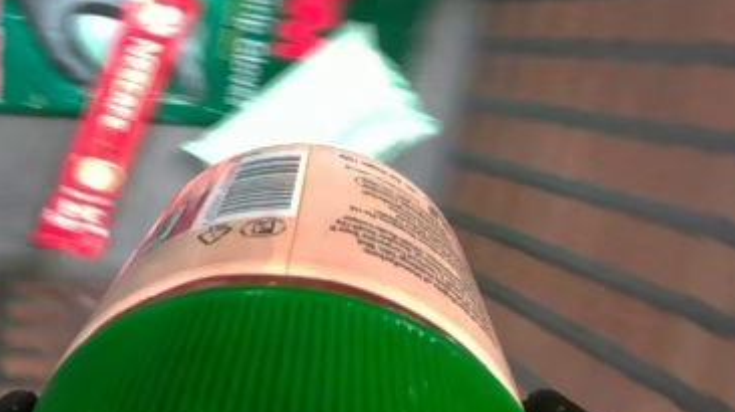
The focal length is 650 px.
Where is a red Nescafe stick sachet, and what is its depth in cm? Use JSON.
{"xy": [159, 5], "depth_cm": 31.2}
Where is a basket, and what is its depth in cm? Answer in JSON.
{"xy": [669, 65], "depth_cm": 28.4}
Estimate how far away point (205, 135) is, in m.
0.358
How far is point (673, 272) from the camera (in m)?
0.275
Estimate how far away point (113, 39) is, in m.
0.311
